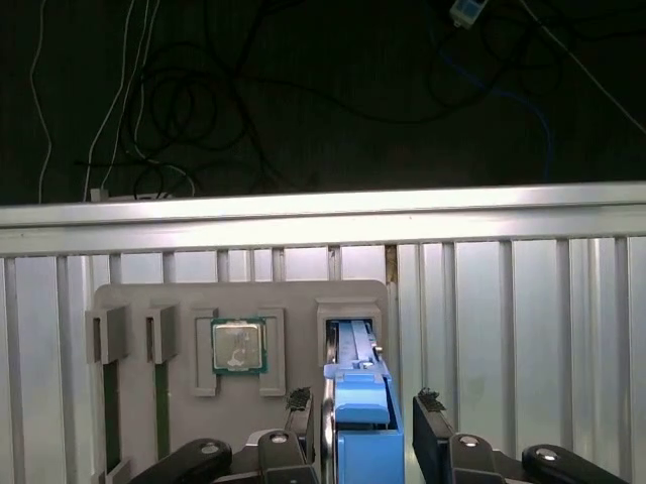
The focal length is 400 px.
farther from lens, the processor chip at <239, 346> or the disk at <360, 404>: The processor chip
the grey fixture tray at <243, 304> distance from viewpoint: 27.3 centimeters
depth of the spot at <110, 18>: 113.7 centimeters
